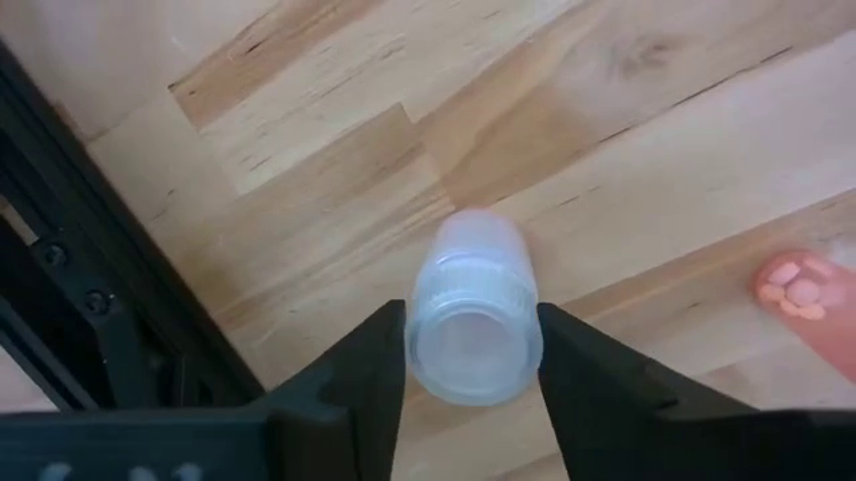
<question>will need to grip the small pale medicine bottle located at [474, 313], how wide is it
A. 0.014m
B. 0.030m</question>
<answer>B</answer>
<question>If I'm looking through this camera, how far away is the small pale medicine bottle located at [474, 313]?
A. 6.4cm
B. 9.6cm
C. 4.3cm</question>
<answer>B</answer>
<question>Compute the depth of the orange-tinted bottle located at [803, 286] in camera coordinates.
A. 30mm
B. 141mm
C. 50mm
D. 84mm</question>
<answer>B</answer>
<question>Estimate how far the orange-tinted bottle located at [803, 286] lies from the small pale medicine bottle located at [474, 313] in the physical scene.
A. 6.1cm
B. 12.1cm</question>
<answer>B</answer>
